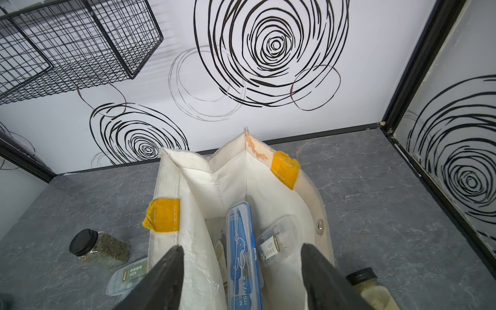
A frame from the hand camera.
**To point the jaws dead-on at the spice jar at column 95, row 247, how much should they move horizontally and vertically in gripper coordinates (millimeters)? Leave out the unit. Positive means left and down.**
+281, +206

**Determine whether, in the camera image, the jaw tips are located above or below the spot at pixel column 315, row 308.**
Above.

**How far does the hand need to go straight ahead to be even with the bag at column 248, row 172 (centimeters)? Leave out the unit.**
19.1

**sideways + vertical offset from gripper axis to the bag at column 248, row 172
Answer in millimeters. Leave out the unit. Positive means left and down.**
-8, +71

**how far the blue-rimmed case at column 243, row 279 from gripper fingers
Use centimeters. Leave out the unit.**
19.8

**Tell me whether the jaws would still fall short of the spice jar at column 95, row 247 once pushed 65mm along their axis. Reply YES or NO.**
YES.

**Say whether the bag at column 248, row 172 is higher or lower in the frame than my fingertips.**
Higher.

